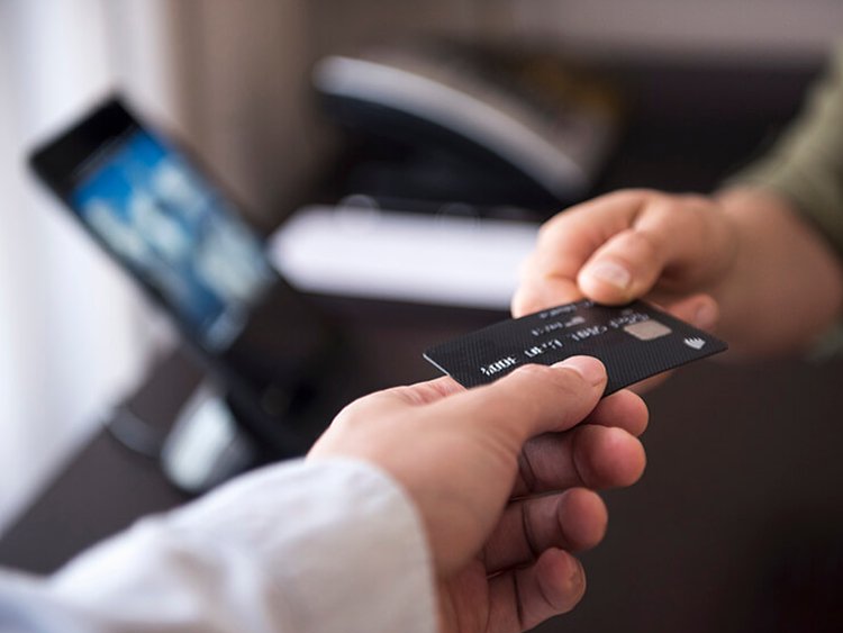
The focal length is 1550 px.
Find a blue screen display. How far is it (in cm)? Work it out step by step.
Location: (175, 235)
Endpoints: (103, 152), (245, 318)
Size in the image = √((245 - 103)² + (318 - 152)²) = 218 px
True size ≈ 8.0 cm
Depth = focal length · true size / size in the image = 1550 · 8.0 / 218 = 56.9 cm
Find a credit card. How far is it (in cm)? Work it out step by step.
Location: (573, 335)
Endpoints: (425, 353), (719, 340)
Size in the image = √((719 - 425)² + (353 - 340)²) = 294 px
True size ≈ 8.6 cm
Depth = focal length · true size / size in the image = 1550 · 8.6 / 294 = 45.3 cm
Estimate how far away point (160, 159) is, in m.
0.57
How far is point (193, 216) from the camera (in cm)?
58.0
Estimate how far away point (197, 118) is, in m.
0.82
